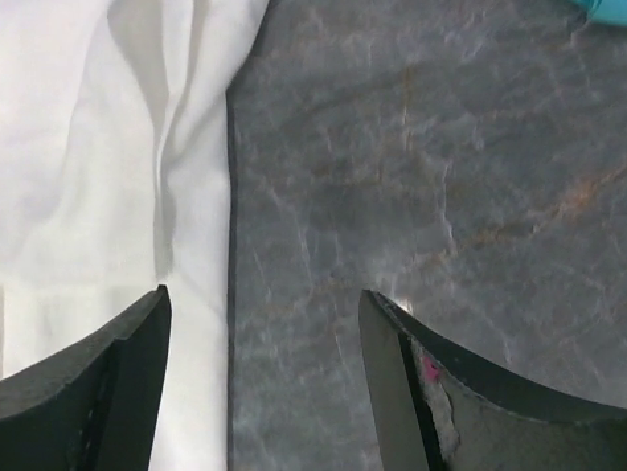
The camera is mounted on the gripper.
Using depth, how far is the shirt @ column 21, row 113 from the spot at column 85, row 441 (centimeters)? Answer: 22.5 centimeters
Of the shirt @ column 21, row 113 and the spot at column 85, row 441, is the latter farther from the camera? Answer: No
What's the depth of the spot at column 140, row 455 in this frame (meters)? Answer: 0.112 meters
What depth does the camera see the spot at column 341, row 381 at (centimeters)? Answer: 25.5 centimeters
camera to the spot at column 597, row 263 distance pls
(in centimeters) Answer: 25.2 centimeters
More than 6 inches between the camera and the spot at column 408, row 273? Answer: Yes
